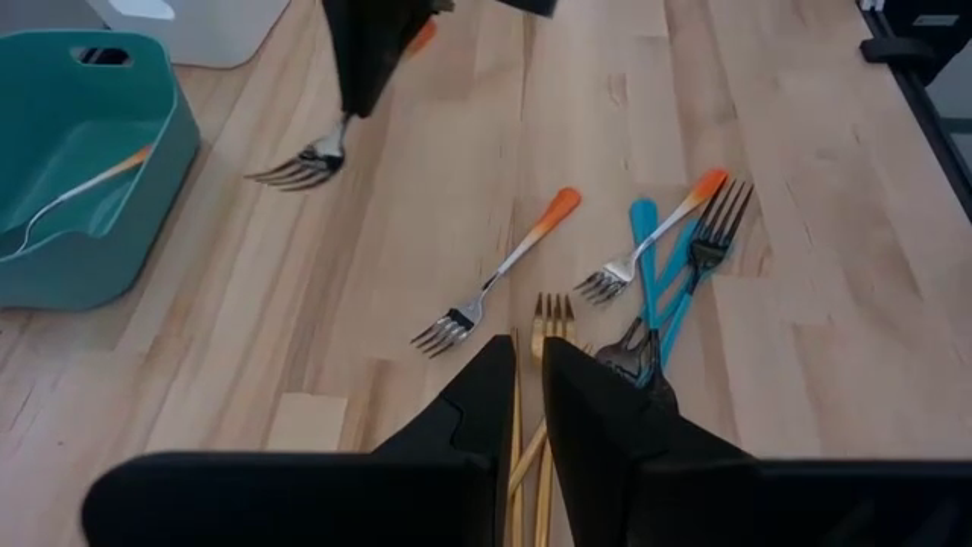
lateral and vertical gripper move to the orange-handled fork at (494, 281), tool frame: 1 cm left, 6 cm down.
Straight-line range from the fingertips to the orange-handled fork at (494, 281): 23 cm.
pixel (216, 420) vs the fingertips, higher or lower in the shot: Lower.
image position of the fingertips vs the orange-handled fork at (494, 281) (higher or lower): Lower.
